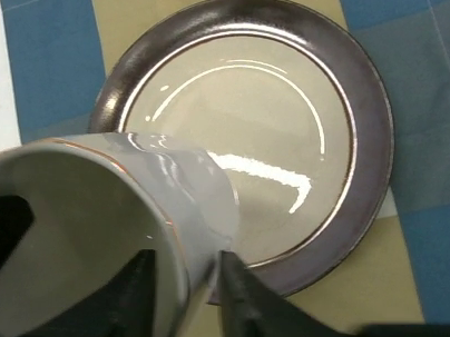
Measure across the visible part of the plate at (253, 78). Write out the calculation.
True size ≈ 21.3 cm
Edges: (154, 25), (374, 217)
Apparent size = √((374 − 154)² + (217 − 25)²) = 292 px
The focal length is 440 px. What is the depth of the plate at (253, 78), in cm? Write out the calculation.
Distance = focal length × true size / apparent size = 440 × 21.3 / 292 = 32.1 cm
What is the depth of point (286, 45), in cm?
31.6
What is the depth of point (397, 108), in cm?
30.5
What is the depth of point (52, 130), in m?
0.389
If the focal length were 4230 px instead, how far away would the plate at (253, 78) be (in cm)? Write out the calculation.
Distance = focal length × true size / apparent size = 4230 × 21.3 / 292 = 308.6 cm
